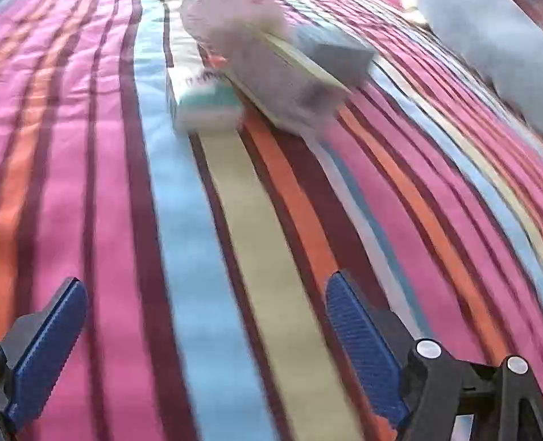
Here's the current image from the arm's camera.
How far back from the lens is the point at (144, 162)?
21.1 centimeters
Can you see whether the bedspread at (70, 175) or the grey box at (283, 79) is farther from the camera?
the grey box
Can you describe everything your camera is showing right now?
I see a fabric surface with stripes in pink, dark maroon, light blue, orange and beige. A few blurry box-like objects and a pale pinkish item are grouped near the top, with something pale grey in the top right corner. Parts of a gripper with blue pads show at the lower left and lower right.
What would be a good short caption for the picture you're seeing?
Small boxes on a colourful striped cloth
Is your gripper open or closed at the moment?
My gripper is open, with its two fingers well apart.
